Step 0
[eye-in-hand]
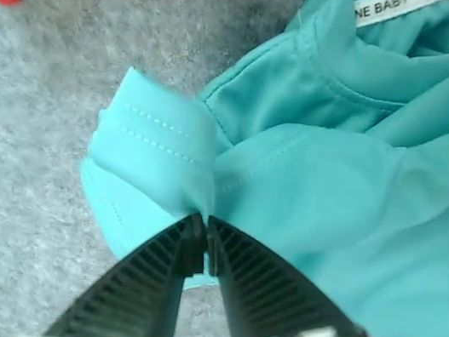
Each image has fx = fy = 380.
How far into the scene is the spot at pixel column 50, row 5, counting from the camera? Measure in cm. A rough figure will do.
20 cm.
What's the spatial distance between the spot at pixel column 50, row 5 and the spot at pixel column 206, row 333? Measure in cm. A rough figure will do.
21 cm.
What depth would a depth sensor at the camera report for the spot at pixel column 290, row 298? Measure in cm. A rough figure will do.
9 cm.
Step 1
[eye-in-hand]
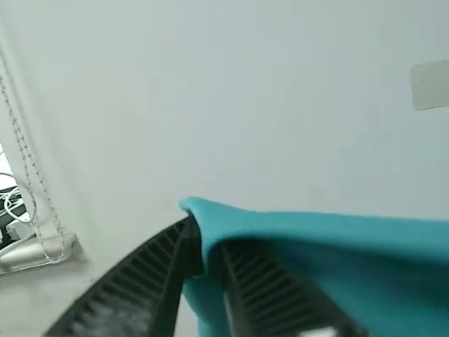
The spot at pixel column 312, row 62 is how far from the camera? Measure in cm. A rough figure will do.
53 cm.
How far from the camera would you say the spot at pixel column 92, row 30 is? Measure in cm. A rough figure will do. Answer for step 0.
20 cm.
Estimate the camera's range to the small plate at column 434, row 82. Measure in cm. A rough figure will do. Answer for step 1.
52 cm.
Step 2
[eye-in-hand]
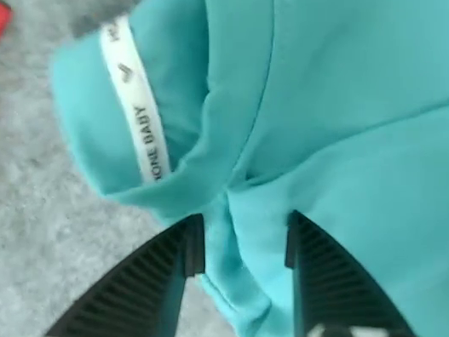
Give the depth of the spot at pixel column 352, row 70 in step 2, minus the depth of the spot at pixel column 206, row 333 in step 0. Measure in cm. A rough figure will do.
-12 cm.
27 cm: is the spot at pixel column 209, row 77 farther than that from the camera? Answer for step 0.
No.
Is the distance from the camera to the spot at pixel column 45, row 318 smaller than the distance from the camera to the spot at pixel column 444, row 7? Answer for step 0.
No.
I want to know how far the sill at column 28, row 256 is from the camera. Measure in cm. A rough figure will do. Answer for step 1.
62 cm.
